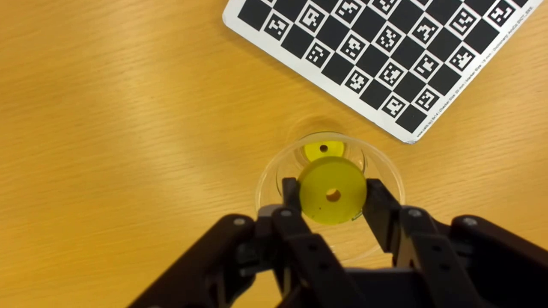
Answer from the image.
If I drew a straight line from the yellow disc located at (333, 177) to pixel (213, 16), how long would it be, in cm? It's about 18.7cm.
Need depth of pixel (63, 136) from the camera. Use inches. Around 12.7in.
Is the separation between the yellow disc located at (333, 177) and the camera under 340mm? Yes
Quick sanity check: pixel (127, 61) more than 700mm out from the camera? No
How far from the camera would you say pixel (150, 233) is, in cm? It's 36.0cm away.
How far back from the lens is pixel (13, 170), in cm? Roughly 34.3cm from the viewpoint.
